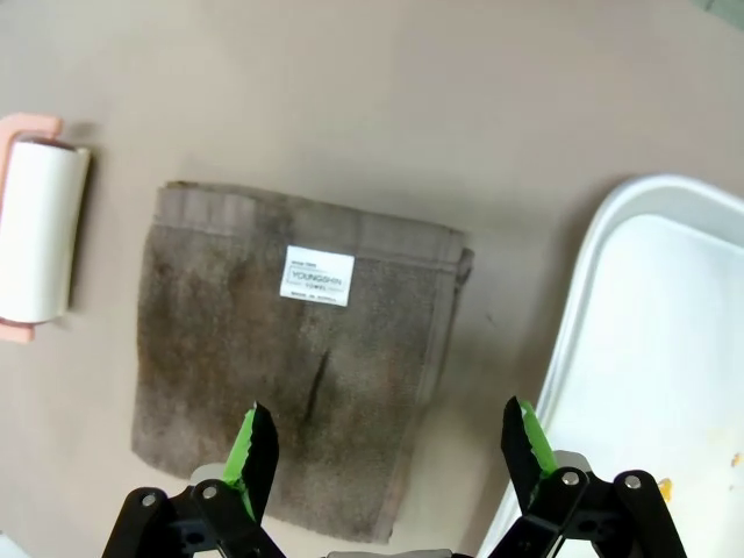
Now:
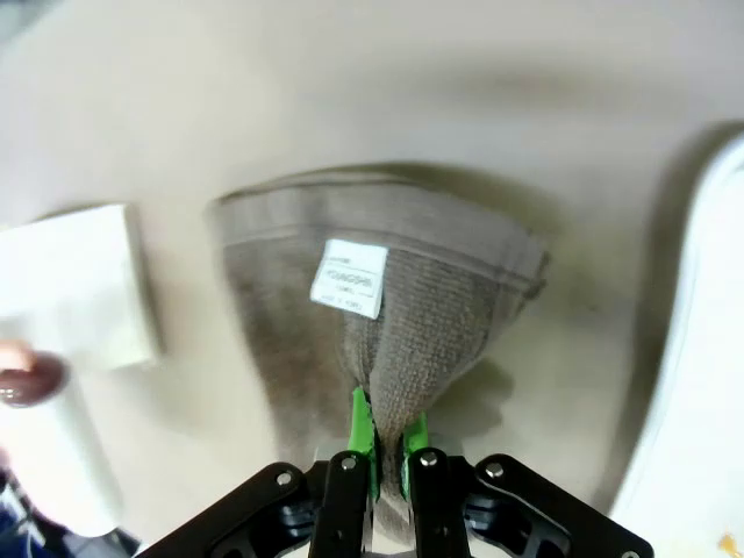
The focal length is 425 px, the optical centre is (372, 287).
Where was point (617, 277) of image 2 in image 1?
[513, 290]
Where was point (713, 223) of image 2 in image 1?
[607, 255]
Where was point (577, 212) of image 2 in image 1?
[484, 226]
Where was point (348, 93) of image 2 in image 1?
[313, 94]
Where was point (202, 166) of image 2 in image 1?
[169, 130]
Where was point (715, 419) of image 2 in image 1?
[602, 448]
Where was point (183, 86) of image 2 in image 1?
[176, 58]
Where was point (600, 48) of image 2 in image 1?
[529, 98]
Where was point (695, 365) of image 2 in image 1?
[583, 388]
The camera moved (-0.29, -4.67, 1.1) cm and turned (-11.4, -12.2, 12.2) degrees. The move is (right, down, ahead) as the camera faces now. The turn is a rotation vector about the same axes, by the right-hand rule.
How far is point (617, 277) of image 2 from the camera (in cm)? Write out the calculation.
Same point in image 1: (513, 290)
Lens distortion: too large to triangulate
Depth ~ 15.2 cm
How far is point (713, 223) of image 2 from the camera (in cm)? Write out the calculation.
Same point in image 1: (607, 255)
Lens distortion: too large to triangulate
Depth ~ 12.8 cm
